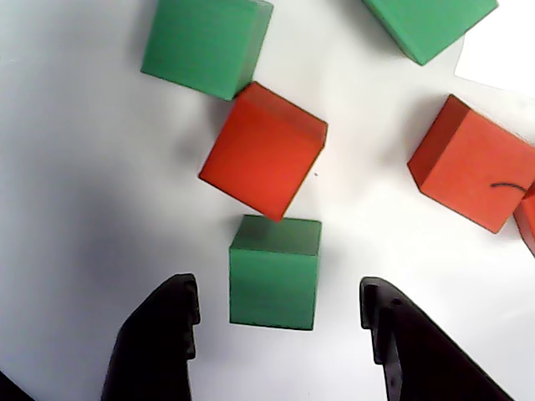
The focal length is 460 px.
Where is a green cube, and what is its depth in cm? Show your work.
Location: (275, 272)
Edges: (229, 268), (317, 276)
Size in pixels = √((317 - 229)² + (276 - 268)²) = 88 px
True size ≈ 2.0 cm
Distance = focal length × true size / size in pixels = 460 × 2.0 / 88 = 10.5 cm
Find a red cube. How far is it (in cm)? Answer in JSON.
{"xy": [264, 150], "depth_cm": 9.4}
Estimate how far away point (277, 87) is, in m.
0.110
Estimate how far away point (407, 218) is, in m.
0.119
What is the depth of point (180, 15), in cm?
8.4
